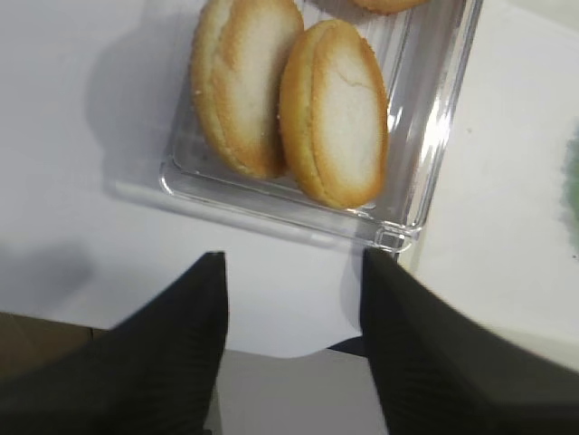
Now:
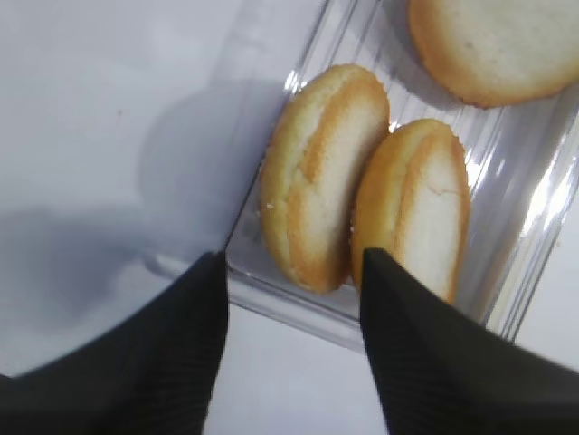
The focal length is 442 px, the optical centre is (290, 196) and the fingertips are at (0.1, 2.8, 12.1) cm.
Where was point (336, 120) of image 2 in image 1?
[247, 17]
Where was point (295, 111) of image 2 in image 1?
[208, 8]
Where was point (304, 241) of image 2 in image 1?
[235, 125]
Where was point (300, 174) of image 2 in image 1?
[219, 58]
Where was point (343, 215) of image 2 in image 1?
[270, 108]
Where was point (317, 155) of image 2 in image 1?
[232, 44]
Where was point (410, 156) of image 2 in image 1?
[315, 43]
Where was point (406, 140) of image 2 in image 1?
[312, 33]
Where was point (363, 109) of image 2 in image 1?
[273, 12]
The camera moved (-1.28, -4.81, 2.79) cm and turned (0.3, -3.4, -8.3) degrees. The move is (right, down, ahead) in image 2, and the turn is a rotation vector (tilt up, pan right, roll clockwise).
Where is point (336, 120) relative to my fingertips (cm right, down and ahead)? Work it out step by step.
Same point in image 1: (247, 17)
Lens distortion: small
Without the rotation = (247, 17) rotated by (-0.3, 3.4, 8.3) degrees = (299, 18)
Shift in y = 18 - 120 = -102 px
Pixels from centre = 18 - 196 = -178 px
Depth = (focal length * move down - pixels from centre * move ahead) / shift = (442 * (-4.81) - (-178) * 2.79) / (-102) = (-2126.02 - (-496.62)) / (-102) = -1629.4 / (-102) = 16.0 cm
Right of the camera = (x - centre x) * depth / focal length = (336 - 290) * 16.0 / 442 = 1.7 cm
Down from the camera = (y - centre y) * depth / focal length = (120 - 196) * 16.0 / 442 = -2.8 cm
From the fingertips = (right, down, depth) - fingertips = (1.7, -2.8, 16.0) - (0.1, 2.8, 12.1) = (1.6, -5.6, 3.9) cm
Between the fingers? no
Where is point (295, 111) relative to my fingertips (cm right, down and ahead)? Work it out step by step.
Same point in image 1: (208, 8)
Lens distortion: small
Without the rotation = (208, 8) rotated by (-0.3, 3.4, 8.3) degrees = (262, 4)
Shift in y = 4 - 111 = -107 px
Pixels from centre = 4 - 196 = -192 px
Depth = (focal length * move down - pixels from centre * move ahead) / shift = (442 * (-4.81) - (-192) * 2.79) / (-107) = (-2126.02 - (-535.68)) / (-107) = -1590.34 / (-107) = 14.9 cm
Right of the camera = (x - centre x) * depth / focal length = (295 - 290) * 14.9 / 442 = 0.2 cm
Down from the camera = (y - centre y) * depth / focal length = (111 - 196) * 14.9 / 442 = -2.9 cm
From the fingertips = (right, down, depth) - fingertips = (0.2, -2.9, 14.9) - (0.1, 2.8, 12.1) = (0.1, -5.7, 2.8) cm
Between the fingers? no
